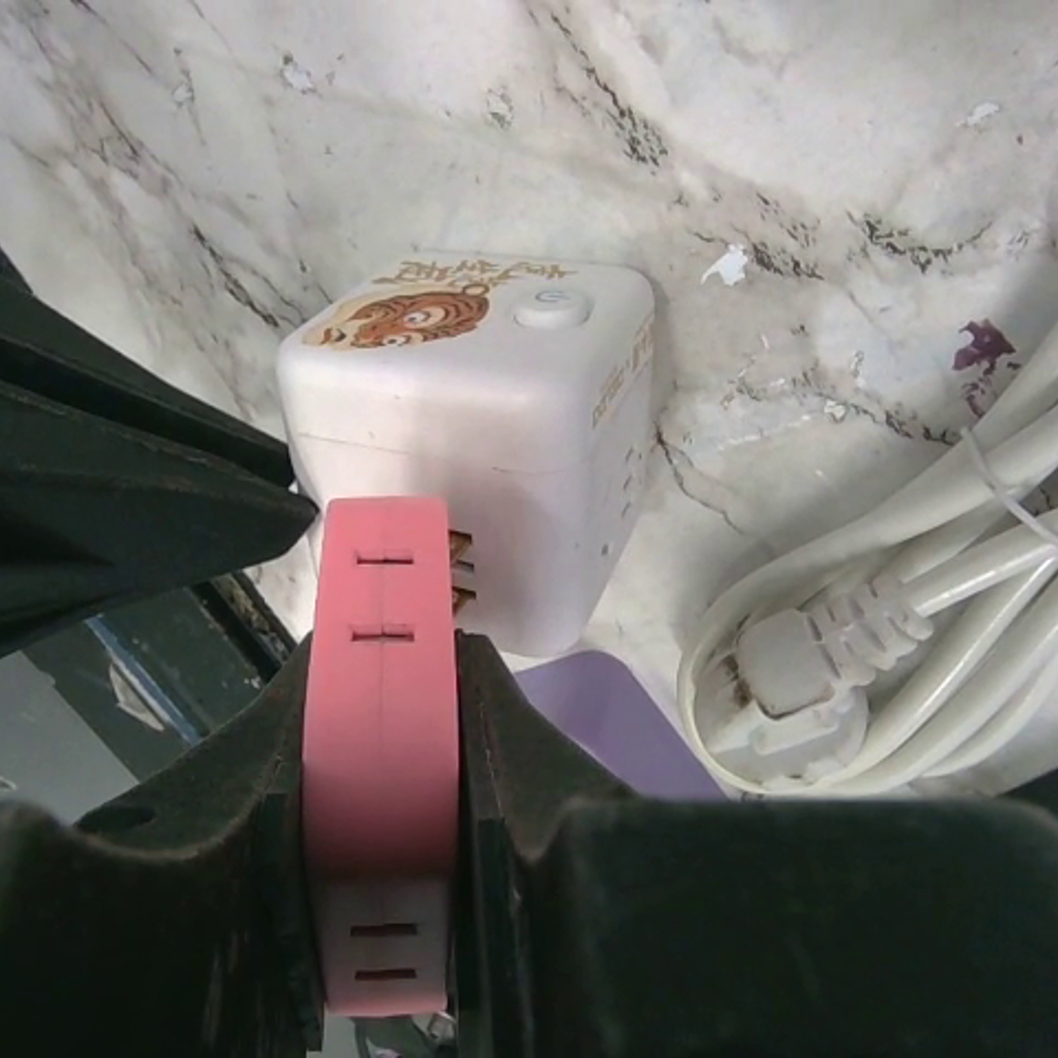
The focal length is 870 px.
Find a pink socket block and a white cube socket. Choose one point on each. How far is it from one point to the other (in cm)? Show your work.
Pink socket block: pixel (382, 677), depth ≈ 9.8 cm
White cube socket: pixel (474, 380), depth ≈ 12.9 cm
Gap across the image ≈ 4.1 cm
Depth gap = 12.9 - 9.8 = 3.1 cm
Total distance = sqrt(gap across the image^2 + depth gap^2) = sqrt(4.1^2 + 3.1^2) = 5.1 cm
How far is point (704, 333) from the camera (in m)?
0.171
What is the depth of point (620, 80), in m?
0.151
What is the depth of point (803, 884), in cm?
3.2
